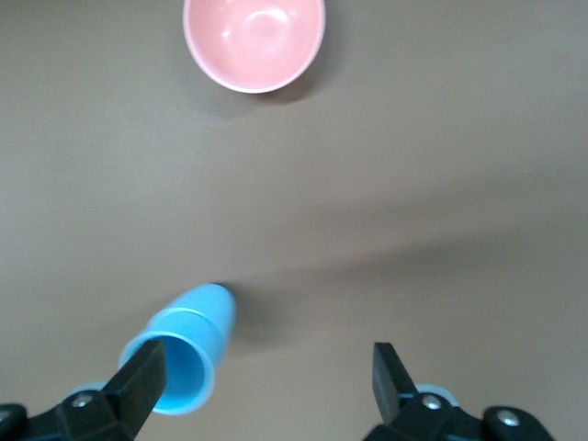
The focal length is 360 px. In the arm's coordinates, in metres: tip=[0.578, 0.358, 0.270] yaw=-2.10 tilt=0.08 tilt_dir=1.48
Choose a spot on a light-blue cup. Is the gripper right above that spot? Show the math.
Light-blue cup: at (195, 325)
Where the gripper would land: (301, 237)
Error right in the picture ≈ -0.093 m
Error up in the picture ≈ -0.059 m
Picture right, in the arm's axes = (cos(yaw), sin(yaw)) = (cos(-2.10), sin(-2.10)) = (-0.505, -0.863)
Picture up, in the arm's axes = (-sin(yaw), cos(yaw)) = (0.863, -0.505)
Move = error right × picture right + error up × picture up = -0.093 × (-0.505, -0.863) + (-0.059) × (0.863, -0.505) = (-0.004, 0.110) m
New position = tip + move = (0.578, 0.358) + (-0.004, 0.110) = (0.574, 0.468) m
Distance to move = √((-0.004)² + 0.110²) = 0.110 m
Lined up (within 0.02 m)? 0.110 ≥ 0.02, so no
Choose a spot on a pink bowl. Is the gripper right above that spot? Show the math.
Pink bowl: at (254, 46)
Where the gripper would land: (301, 237)
Error right in the picture ≈ -0.048 m
Error up in the picture ≈ 0.215 m
Picture right, in the arm's axes = (cos(yaw), sin(yaw)) = (cos(-2.10), sin(-2.10)) = (-0.505, -0.863)
Picture up, in the arm's axes = (-sin(yaw), cos(yaw)) = (0.863, -0.505)
Move = error right × picture right + error up × picture up = -0.048 × (-0.505, -0.863) + 0.215 × (0.863, -0.505) = (0.210, -0.067) m
New position = tip + move = (0.578, 0.358) + (0.210, -0.067) = (0.788, 0.291) m
Distance to move = √(0.210² + (-0.067)²) = 0.220 m
Lined up (within 0.02 m)? 0.220 ≥ 0.02, so no
